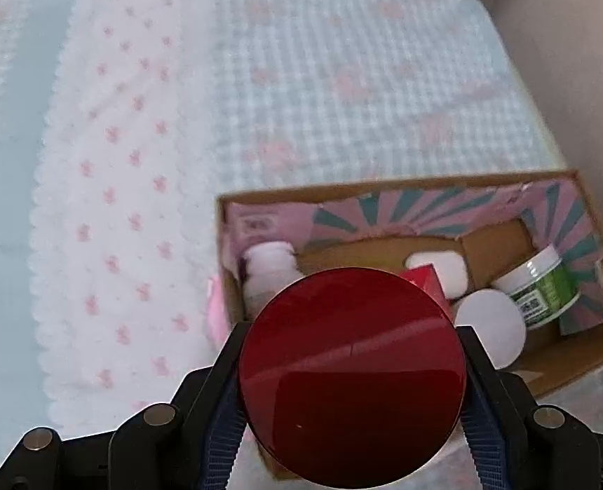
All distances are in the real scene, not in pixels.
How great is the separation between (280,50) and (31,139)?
30.5 centimetres

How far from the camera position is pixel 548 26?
2.055 ft

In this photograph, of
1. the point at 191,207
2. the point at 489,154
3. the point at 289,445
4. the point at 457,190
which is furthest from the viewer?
the point at 489,154

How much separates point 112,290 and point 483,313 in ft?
1.082

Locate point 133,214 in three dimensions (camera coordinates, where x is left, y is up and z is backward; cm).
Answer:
(16.0, 2.7, -38.9)

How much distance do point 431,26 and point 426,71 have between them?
3.88 inches

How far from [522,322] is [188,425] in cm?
33.9

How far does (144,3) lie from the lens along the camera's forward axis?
46.2 cm

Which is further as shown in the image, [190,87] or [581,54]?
[581,54]

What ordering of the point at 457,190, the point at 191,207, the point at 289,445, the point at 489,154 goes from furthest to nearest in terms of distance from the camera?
the point at 489,154, the point at 191,207, the point at 457,190, the point at 289,445

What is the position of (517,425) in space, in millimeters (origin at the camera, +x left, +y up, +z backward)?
(-41, -36, -71)

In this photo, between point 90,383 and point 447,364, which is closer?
point 447,364

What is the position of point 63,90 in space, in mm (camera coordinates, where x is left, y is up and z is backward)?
(271, 167, -410)

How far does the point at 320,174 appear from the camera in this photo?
438 mm

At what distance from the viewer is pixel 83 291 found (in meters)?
0.358

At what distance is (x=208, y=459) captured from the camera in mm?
75

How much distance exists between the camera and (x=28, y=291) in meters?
0.346

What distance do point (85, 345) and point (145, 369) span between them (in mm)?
59

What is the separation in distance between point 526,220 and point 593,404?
22.5 cm

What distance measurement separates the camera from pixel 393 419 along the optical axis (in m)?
0.087

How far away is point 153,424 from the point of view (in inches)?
3.02

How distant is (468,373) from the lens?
9.1 centimetres
